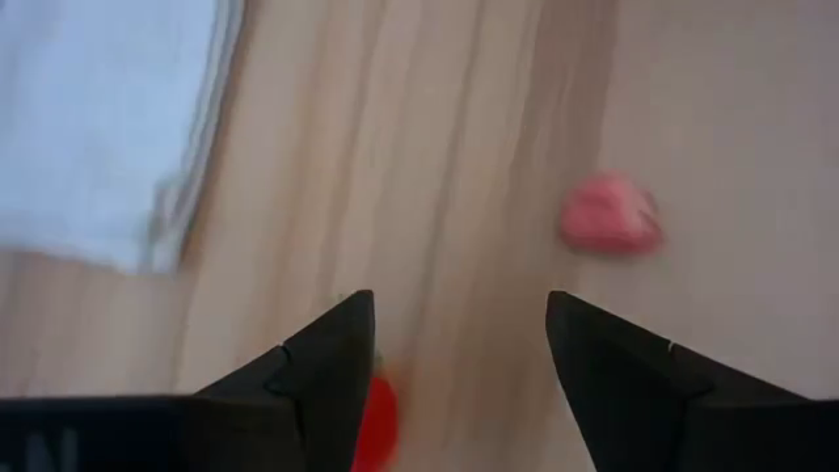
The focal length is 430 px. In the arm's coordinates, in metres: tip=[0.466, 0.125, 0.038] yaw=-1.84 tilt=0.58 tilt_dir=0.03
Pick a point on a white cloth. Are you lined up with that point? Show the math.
White cloth: at (114, 64)
Where the gripper would land: (476, 317)
Error right in the picture: about -0.157 m
Error up in the picture: about 0.111 m
Picture right, in the arm's axes = (cos(yaw), sin(yaw)) = (cos(-1.84), sin(-1.84)) = (-0.266, -0.964)
Picture up, in the arm's axes = (-sin(yaw), cos(yaw)) = (0.964, -0.266)
Move = error right * picture right + error up * picture up = -0.157 * (-0.266, -0.964) + 0.111 * (0.964, -0.266) = (0.149, 0.122) m
Goal = tip + move = (0.466, 0.125) + (0.149, 0.122) = (0.615, 0.247) m
Distance to move = sqrt(0.149^2 + 0.122^2) = 0.193 m
Lined up (within 0.02 m)? 0.193 >= 0.02, so no
